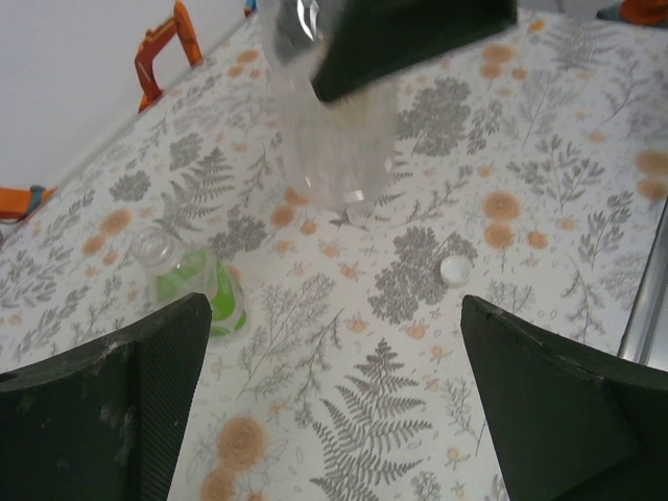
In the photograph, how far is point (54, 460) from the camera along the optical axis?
6.9 centimetres

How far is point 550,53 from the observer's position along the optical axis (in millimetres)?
580

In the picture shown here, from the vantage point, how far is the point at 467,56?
60.4cm

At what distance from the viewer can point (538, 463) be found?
0.308 ft

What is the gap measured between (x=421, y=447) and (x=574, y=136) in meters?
0.41

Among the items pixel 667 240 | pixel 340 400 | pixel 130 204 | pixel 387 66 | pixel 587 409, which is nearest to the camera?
pixel 587 409

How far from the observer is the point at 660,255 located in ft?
1.32

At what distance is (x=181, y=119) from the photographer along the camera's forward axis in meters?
0.63

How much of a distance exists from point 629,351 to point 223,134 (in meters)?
0.55

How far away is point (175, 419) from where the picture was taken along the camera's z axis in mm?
114

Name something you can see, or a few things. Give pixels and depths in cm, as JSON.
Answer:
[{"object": "green bottle", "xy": [193, 283], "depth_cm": 33.5}]

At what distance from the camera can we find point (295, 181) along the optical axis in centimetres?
23.4

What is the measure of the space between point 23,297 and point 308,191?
462mm

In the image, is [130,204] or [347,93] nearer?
[347,93]

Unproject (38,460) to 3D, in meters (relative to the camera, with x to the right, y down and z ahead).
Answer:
(-0.047, 0.034, 0.065)

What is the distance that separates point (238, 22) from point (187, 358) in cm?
83.9

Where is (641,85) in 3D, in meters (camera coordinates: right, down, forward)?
(0.401, -0.214, 0.522)

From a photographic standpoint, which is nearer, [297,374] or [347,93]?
[347,93]
